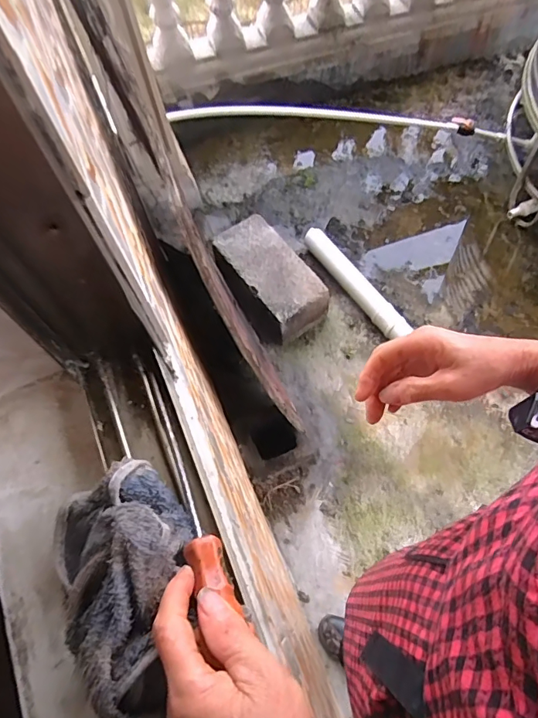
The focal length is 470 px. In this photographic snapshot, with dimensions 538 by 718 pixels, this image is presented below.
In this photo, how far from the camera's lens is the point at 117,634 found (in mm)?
250

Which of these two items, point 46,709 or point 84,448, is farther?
point 84,448

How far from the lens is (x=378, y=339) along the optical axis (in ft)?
5.230

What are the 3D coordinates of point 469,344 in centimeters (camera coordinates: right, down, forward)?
(16.7, -0.8, 37.3)

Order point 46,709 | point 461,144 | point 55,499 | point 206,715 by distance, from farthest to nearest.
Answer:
point 461,144
point 55,499
point 46,709
point 206,715

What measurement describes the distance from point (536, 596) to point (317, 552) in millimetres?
1207

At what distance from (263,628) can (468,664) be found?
0.165 meters

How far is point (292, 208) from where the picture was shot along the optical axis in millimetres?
1920

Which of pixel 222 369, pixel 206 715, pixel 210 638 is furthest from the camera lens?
pixel 222 369

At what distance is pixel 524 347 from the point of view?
369 mm

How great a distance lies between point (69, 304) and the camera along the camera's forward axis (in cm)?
35.8

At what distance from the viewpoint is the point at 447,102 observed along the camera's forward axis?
2.084 m

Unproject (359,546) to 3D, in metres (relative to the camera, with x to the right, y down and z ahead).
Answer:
(0.270, 0.559, 1.260)

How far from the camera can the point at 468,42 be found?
2.081m

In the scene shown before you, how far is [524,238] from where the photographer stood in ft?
5.776

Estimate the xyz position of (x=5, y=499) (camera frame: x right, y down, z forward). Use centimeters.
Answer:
(-20.6, 11.9, 38.4)

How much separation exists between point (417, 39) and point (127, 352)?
2164 millimetres

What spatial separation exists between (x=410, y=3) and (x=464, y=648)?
231.2 cm

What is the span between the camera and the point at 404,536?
1.271 m

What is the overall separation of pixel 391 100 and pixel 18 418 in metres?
2.165

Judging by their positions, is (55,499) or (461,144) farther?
(461,144)

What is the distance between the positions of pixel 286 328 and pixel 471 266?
0.843 meters

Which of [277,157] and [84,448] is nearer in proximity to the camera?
[84,448]
